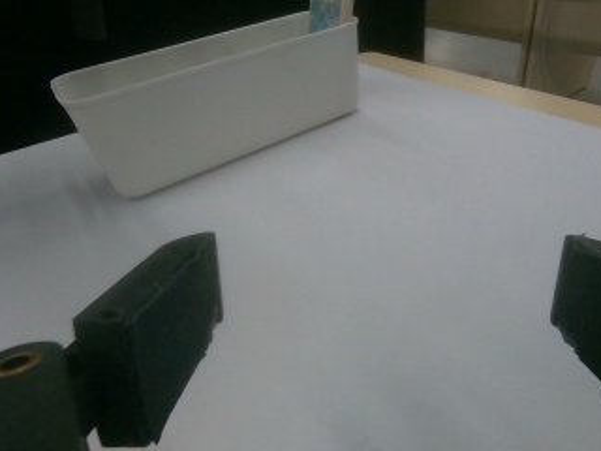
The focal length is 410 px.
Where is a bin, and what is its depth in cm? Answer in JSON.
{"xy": [213, 93], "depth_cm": 34.7}
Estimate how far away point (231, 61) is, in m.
0.345
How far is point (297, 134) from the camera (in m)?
0.426
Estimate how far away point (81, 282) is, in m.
0.282
